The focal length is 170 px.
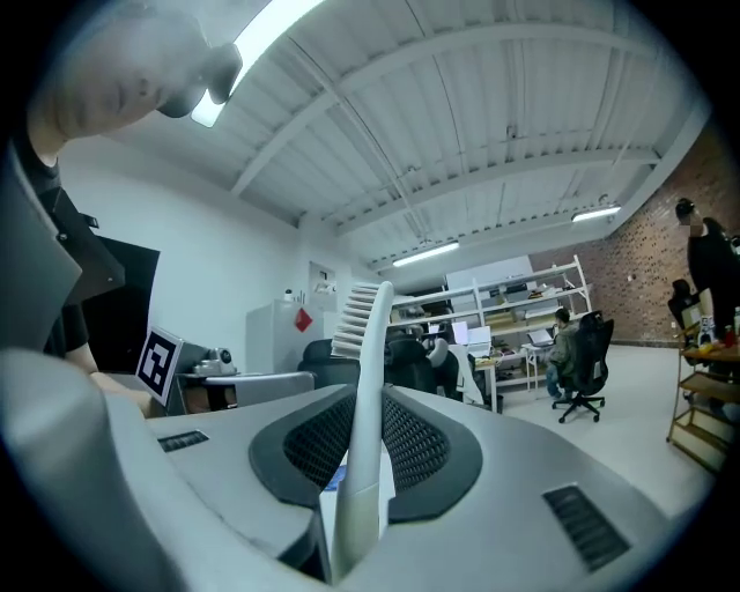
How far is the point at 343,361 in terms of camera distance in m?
1.388

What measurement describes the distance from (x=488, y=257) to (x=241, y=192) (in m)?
6.341

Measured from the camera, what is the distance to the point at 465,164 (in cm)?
226.2

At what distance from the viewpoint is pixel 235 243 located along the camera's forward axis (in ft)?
6.683

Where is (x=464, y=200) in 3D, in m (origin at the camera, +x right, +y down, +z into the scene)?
(2.153, -2.133, 3.118)

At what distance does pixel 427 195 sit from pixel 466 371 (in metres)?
2.902

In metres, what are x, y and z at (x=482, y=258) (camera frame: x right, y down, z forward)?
(3.774, -1.331, 4.802)

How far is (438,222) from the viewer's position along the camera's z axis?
3.877m

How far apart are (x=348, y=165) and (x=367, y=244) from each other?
244.5 centimetres

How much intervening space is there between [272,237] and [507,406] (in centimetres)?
548.1

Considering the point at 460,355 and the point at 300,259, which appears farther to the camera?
the point at 300,259

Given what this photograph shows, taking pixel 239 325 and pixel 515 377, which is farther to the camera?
pixel 515 377

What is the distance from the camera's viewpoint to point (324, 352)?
1.496m

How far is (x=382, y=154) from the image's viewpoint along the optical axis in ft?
6.746

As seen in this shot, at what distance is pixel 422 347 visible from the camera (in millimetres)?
1643

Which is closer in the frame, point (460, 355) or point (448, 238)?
point (460, 355)

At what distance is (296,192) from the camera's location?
8.606 ft
